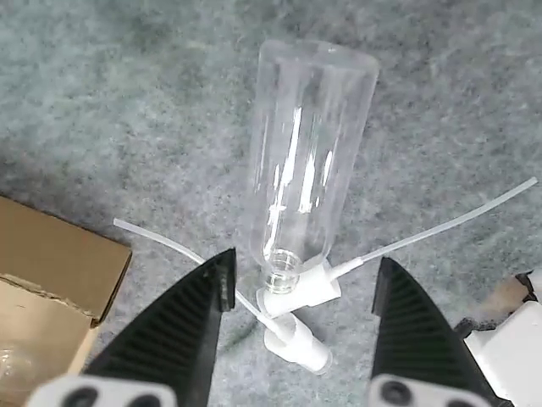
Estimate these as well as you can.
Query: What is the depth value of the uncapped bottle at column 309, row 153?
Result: About 18.1 centimeters from the camera.
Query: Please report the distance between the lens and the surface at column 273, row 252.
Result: Around 20.2 centimeters.
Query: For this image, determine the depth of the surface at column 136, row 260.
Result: Estimated at 20.6 centimeters.
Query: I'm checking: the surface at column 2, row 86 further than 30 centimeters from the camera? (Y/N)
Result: N.
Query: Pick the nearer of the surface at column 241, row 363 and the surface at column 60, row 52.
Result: That's the surface at column 60, row 52.
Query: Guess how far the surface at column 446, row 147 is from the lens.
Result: The camera is 18.1 centimeters from the surface at column 446, row 147.
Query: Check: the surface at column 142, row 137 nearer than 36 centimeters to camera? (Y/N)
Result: Y.
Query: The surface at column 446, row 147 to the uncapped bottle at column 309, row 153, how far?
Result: Roughly 6.5 centimeters.
